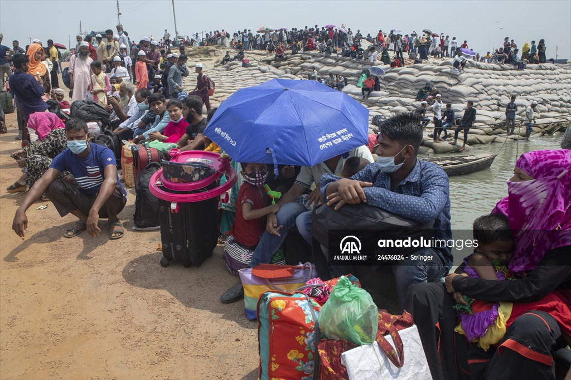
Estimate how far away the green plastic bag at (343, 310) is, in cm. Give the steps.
Opposite edges: (347, 277), (347, 341)
Physical size ≈ 28.2 cm
Size in pixels = 341 - 277 = 64 px
Focal length ≈ 420 px
Distance = focal length × physical size / size in pixels = 420 × 28.2 / 64 = 185.1 cm
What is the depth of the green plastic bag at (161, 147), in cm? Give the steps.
Opposite edges: (146, 143), (176, 148)
Physical size ≈ 37.6 cm
Size in pixels = √((176 - 146)² + (148 - 143)²) = 30 px
Distance = focal length × physical size / size in pixels = 420 × 37.6 / 30 = 526.4 cm
